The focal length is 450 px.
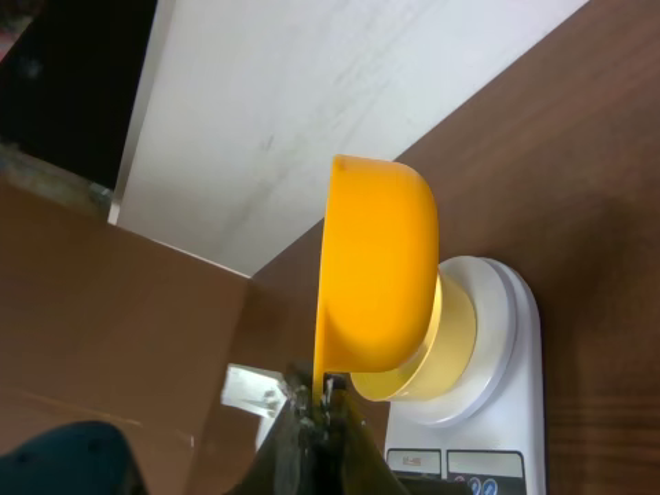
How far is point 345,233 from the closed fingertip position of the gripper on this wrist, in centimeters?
4.0

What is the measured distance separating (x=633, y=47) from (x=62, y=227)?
1.112 metres

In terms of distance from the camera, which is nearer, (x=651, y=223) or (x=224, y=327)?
(x=651, y=223)

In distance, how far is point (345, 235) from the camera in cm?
10.5

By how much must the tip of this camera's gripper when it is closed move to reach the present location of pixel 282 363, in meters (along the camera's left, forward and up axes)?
(0.078, 0.652, -0.160)

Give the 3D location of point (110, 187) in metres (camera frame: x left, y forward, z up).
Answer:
(0.563, 1.137, 0.154)

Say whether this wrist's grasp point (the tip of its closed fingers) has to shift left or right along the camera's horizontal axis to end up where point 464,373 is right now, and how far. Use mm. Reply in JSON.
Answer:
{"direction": "right", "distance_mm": 98}

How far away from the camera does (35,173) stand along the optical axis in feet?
3.501

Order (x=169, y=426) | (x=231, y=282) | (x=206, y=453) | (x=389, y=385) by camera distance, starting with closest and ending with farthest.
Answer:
(x=389, y=385)
(x=206, y=453)
(x=169, y=426)
(x=231, y=282)

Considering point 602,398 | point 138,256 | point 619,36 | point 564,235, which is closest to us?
point 602,398

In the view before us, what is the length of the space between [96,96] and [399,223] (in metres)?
0.959

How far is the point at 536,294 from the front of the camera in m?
0.348

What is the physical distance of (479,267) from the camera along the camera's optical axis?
36.2 centimetres

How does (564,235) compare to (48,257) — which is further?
(48,257)

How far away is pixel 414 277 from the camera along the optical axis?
0.105m

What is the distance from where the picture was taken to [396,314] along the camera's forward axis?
0.103 metres

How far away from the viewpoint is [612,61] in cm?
38.0

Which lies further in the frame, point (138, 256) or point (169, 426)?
point (138, 256)

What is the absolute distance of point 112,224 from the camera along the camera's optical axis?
1.090 meters

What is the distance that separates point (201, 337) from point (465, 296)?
852mm

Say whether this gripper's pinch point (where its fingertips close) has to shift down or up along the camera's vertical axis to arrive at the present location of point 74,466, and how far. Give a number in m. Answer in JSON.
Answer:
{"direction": "down", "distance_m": 0.050}

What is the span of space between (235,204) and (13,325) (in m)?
0.531

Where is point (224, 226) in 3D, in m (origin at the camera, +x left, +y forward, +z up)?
(0.232, 0.986, 0.047)

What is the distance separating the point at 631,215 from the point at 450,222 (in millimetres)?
201

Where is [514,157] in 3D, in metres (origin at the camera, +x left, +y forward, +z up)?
(-0.182, 0.441, 0.089)

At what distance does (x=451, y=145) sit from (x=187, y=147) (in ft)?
1.497

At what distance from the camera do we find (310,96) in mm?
621
